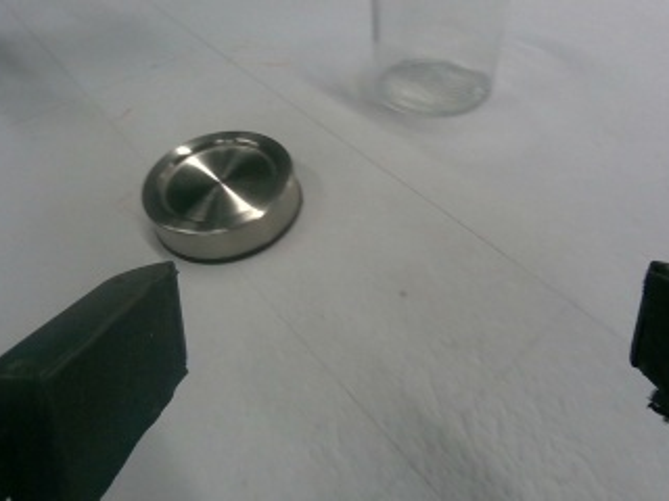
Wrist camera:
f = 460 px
The camera is separated from the point at column 97, row 270 by 21.4 cm.
The camera is separated from the point at column 630, row 472 by 13.9 cm.
The camera is separated from the point at column 333, row 151 by 25.2 cm.
The camera is separated from the point at column 310, row 155 by 25.2 cm.
The camera is separated from the point at column 542, row 316 by 17.7 cm.
The camera is separated from the point at column 7, row 312 by 20.4 cm.
The camera is separated from the point at column 295, row 424 by 16.1 cm.
The vector from the point at column 97, row 270 to the point at column 542, row 316 has a length of 19.6 cm.
